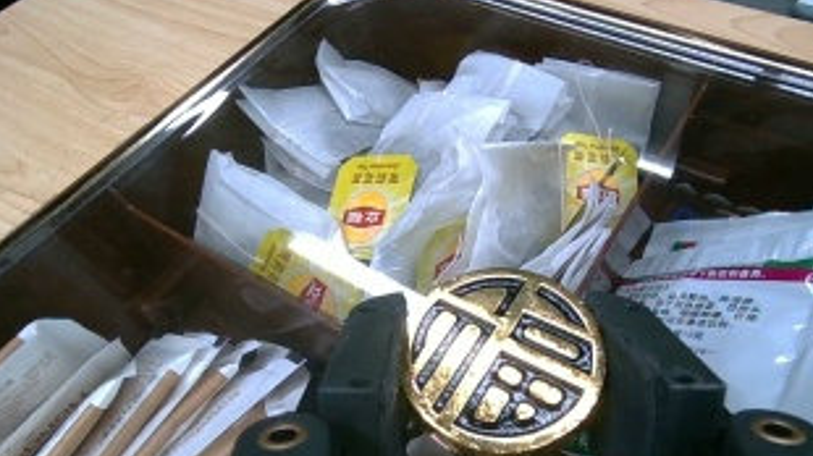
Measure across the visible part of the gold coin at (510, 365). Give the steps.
True size ~ 2.9 cm
Endpoints: (407, 365), (604, 365)
Size in the image = 604 - 407 = 197 px
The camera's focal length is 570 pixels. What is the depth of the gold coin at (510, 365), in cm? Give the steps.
Depth = focal length * true size / size in the image = 570 * 2.9 / 197 = 8.4 cm
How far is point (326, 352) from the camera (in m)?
0.136
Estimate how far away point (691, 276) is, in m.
0.156
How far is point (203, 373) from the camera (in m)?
0.146
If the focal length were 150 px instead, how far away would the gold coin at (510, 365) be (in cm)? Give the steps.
Depth = focal length * true size / size in the image = 150 * 2.9 / 197 = 2.2 cm
